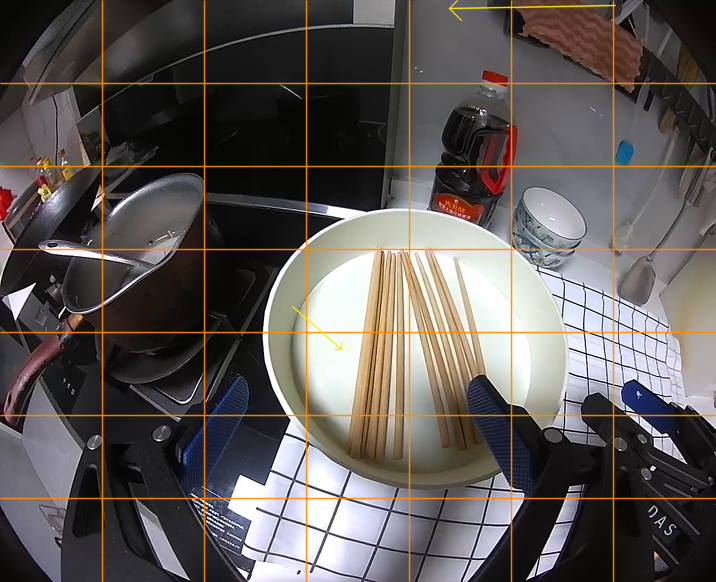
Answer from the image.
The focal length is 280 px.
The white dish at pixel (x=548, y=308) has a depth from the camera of 24.6 centimeters.
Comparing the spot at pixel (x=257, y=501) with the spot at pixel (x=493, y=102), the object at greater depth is the spot at pixel (x=493, y=102).
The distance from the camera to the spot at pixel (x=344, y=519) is 19.0 centimeters.
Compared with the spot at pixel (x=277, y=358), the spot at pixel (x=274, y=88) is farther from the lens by 5.9 centimeters.
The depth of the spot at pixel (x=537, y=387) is 22.8 centimeters.
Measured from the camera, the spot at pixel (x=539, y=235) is 32.0 centimeters away.
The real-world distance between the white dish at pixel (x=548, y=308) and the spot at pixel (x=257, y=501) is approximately 35.1 centimeters.
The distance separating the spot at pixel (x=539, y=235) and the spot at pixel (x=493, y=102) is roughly 19.2 centimeters.
